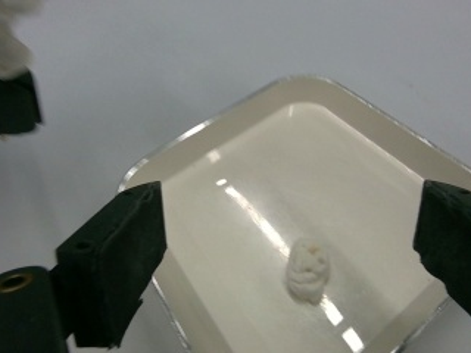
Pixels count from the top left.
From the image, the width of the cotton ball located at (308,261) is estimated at 17 mm.
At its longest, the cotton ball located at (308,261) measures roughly 25 mm.
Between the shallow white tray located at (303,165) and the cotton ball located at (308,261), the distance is 63 mm.
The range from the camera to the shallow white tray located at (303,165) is 187 mm.
